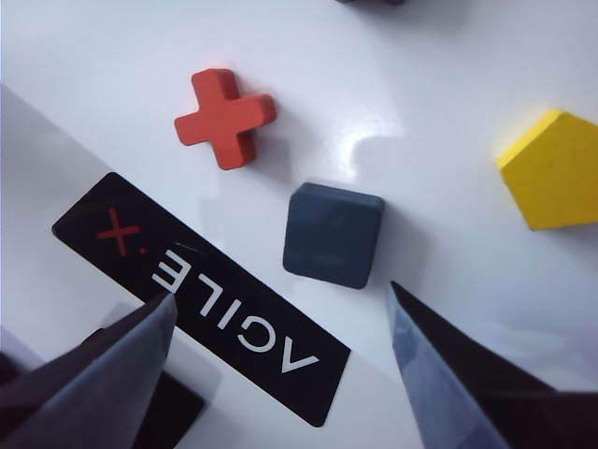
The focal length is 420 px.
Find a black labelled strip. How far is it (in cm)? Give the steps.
Location: (201, 300)
Endpoints: (79, 200), (336, 391)
Span in the image = sqrt((336 - 79)**2 + (391 - 200)**2) = 320 px
Actual span ~ 17.6 cm
Distance from the camera = focal length * actual span / span in the image = 420 * 17.6 / 320 = 23.1 cm
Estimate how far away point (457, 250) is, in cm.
15.0
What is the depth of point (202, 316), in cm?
23.9
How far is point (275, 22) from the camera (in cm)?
13.8
